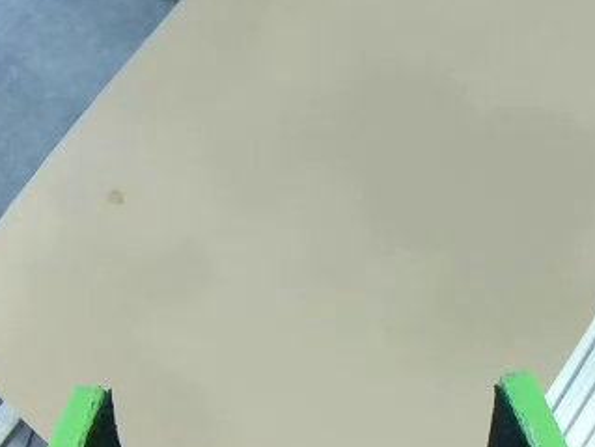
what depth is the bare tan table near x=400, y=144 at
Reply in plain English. 72.4 centimetres or so.
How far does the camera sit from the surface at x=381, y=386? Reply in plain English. Close to 66.4 centimetres.
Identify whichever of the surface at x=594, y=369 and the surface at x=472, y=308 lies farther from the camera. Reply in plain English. the surface at x=594, y=369
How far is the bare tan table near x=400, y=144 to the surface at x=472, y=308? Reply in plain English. 19.2 centimetres
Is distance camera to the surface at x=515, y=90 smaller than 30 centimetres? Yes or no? no
